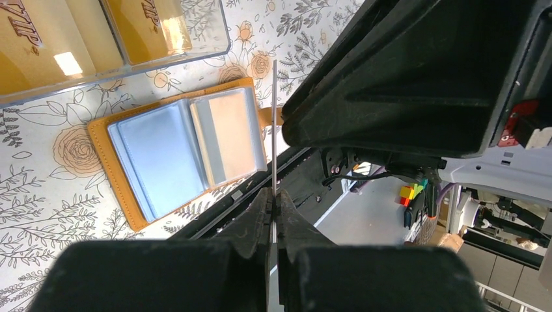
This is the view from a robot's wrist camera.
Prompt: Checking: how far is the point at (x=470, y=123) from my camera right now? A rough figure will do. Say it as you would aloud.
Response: eleven centimetres

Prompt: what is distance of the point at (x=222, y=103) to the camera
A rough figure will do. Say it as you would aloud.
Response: twenty-seven centimetres

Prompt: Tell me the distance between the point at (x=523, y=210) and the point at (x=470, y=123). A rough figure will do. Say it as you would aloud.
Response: one hundred thirty-eight centimetres

